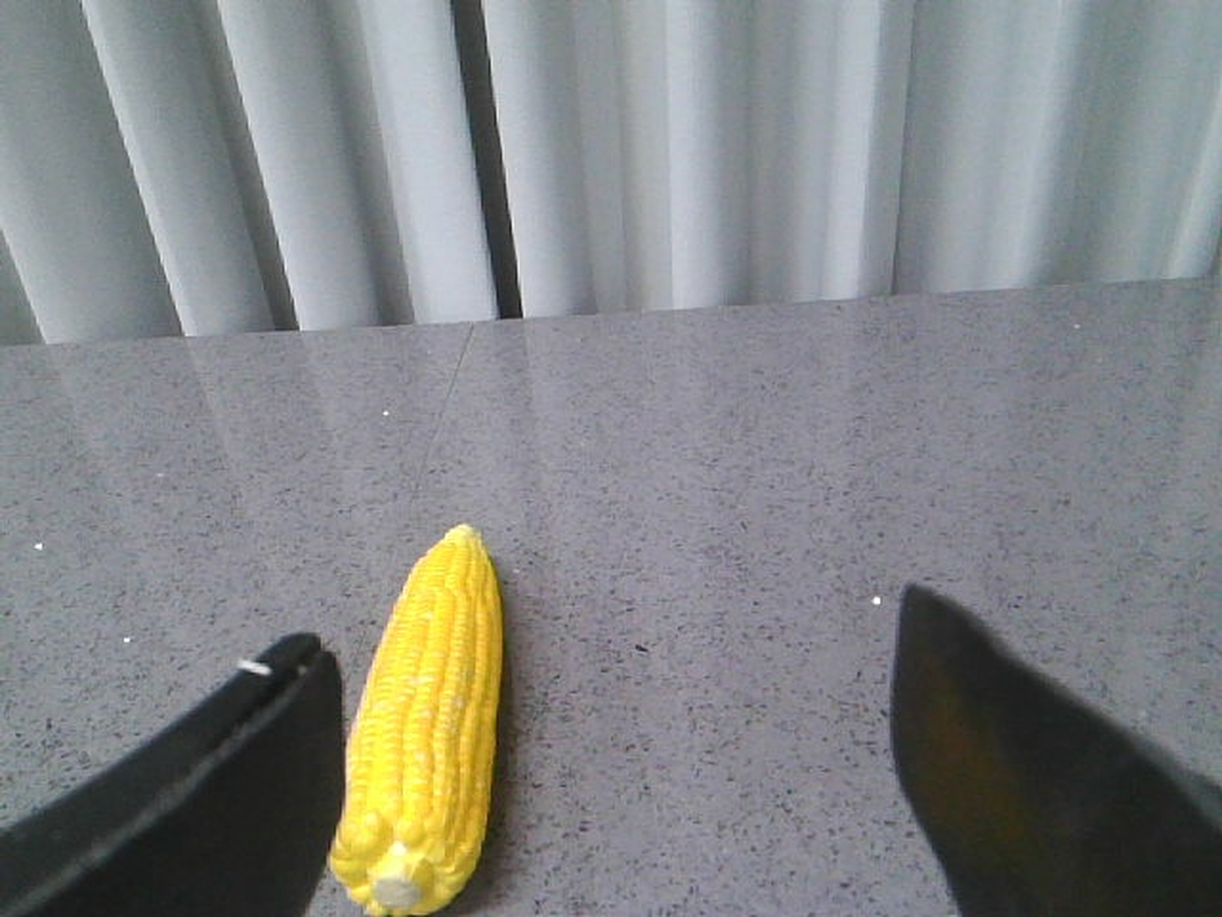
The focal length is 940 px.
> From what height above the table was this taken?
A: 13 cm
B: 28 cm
B
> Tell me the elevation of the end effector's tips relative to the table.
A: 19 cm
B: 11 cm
A
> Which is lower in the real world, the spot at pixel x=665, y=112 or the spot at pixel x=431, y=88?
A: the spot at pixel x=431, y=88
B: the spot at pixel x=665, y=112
B
